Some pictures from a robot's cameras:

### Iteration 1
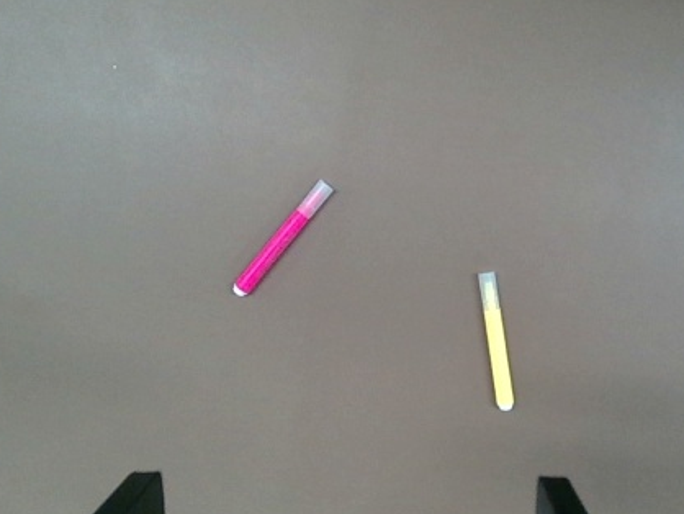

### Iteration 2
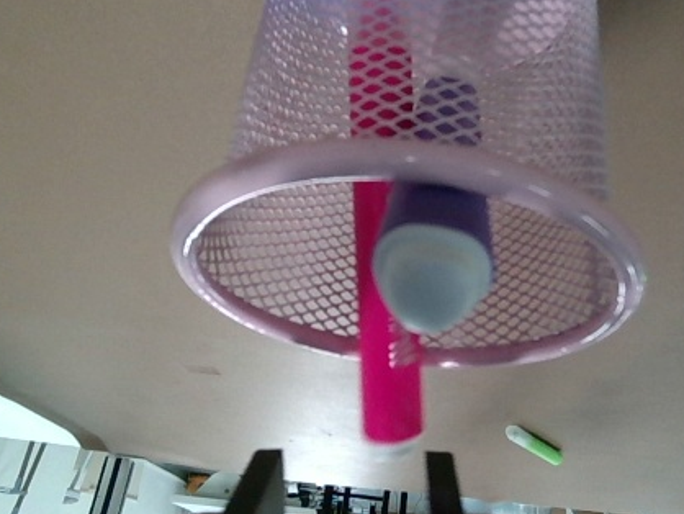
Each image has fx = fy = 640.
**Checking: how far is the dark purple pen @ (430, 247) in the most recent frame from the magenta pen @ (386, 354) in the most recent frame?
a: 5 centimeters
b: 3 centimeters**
a

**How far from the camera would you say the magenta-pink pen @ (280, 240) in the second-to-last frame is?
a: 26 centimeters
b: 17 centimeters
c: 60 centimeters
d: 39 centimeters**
c

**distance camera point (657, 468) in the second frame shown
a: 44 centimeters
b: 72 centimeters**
b

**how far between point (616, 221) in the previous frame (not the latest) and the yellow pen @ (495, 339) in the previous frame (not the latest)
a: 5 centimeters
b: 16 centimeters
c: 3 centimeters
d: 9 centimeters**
b

